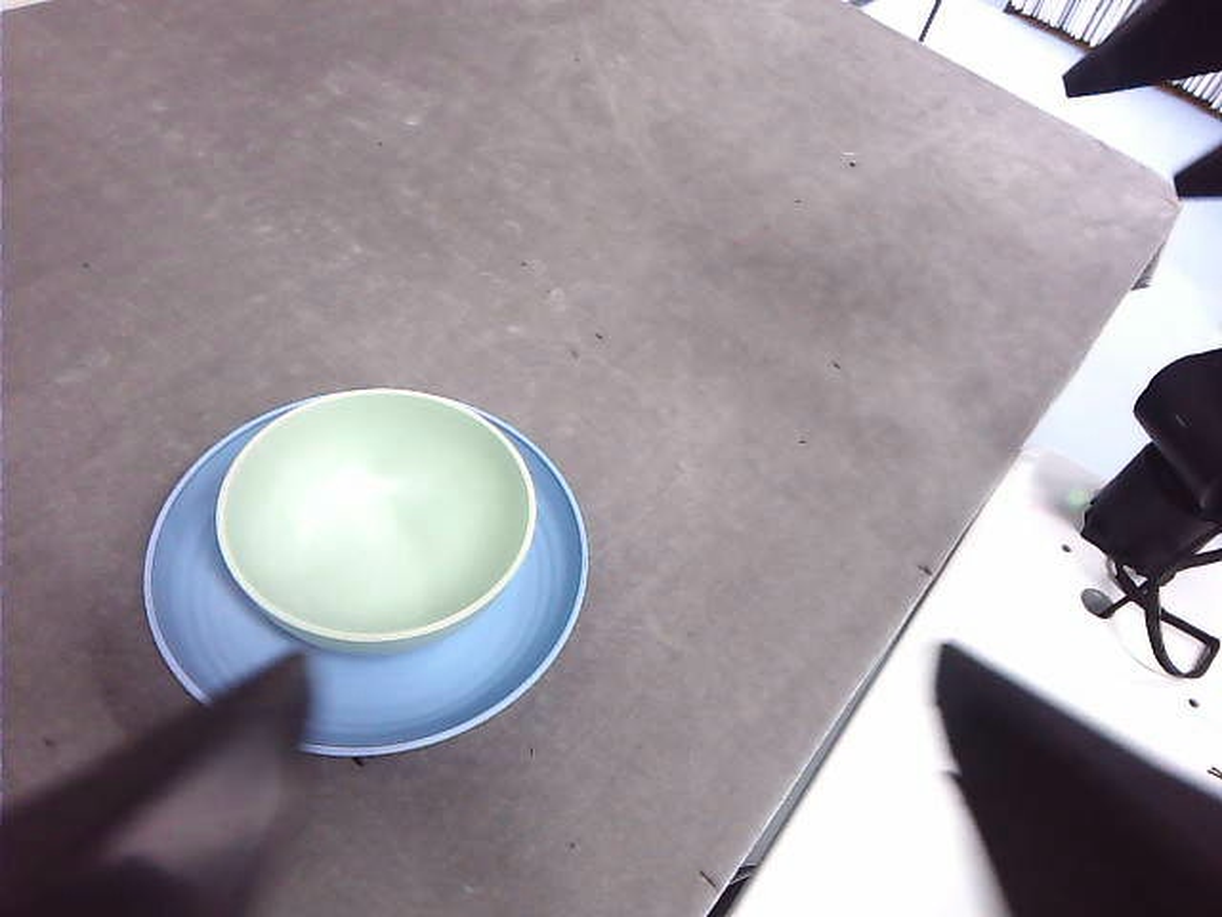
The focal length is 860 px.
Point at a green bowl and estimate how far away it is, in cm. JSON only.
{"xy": [375, 514], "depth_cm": 45.3}
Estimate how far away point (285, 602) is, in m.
0.41
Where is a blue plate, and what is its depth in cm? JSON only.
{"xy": [379, 705], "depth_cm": 38.6}
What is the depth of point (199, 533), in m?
0.42
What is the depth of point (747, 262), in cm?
65.1
